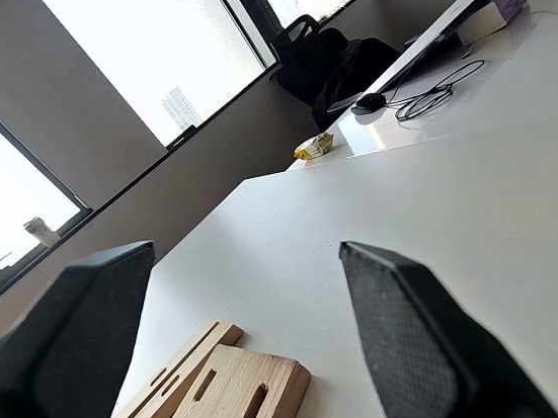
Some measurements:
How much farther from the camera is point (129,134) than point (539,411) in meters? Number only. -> 1.36
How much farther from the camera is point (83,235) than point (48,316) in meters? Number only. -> 1.24
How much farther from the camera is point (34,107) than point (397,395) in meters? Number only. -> 1.17
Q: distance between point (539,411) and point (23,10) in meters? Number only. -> 1.80
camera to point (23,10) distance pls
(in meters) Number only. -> 1.22
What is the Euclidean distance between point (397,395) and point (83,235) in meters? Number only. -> 1.51
